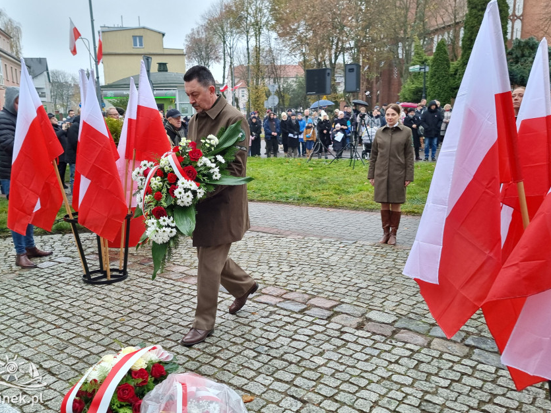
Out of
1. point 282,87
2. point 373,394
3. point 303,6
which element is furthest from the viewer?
point 282,87

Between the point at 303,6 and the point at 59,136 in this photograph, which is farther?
the point at 303,6

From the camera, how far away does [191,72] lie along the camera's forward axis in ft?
13.5

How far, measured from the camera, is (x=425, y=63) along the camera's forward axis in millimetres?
28505

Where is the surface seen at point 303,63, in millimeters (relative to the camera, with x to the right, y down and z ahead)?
(2409, -12394, 41048)

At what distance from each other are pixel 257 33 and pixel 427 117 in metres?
29.1

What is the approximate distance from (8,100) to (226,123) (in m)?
4.38

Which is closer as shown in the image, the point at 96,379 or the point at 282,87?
the point at 96,379

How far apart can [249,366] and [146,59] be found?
11446 millimetres

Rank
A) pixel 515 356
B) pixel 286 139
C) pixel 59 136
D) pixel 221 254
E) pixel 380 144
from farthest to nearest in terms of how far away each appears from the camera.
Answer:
pixel 286 139 → pixel 59 136 → pixel 380 144 → pixel 221 254 → pixel 515 356

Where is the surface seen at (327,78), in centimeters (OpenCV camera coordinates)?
(223, -548, 2019)

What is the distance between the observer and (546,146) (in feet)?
8.76

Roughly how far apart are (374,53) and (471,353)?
35.3 metres

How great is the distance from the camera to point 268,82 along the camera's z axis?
195 ft

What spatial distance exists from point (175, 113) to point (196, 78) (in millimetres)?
6323

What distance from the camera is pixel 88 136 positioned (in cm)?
549

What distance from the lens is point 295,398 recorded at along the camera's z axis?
3.33 meters

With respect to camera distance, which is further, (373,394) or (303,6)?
(303,6)

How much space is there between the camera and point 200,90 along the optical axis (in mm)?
4078

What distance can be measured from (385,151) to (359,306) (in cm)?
321

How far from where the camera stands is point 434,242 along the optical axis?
8.52 feet

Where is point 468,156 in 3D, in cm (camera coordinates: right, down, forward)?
(101, -26, 248)

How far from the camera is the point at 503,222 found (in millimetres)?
2997
